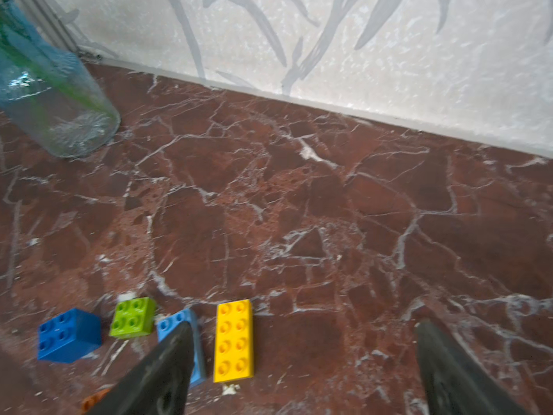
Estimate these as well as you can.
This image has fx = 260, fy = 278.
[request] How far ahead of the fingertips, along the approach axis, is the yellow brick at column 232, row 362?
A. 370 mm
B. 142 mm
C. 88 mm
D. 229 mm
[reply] C.
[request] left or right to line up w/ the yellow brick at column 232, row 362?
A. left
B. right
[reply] A.
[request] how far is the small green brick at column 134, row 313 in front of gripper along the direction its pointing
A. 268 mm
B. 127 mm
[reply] B.
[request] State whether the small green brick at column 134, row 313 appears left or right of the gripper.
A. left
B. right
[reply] A.
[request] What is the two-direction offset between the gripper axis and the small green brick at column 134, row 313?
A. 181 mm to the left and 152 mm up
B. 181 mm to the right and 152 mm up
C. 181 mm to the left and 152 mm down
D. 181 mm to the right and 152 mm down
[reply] C.
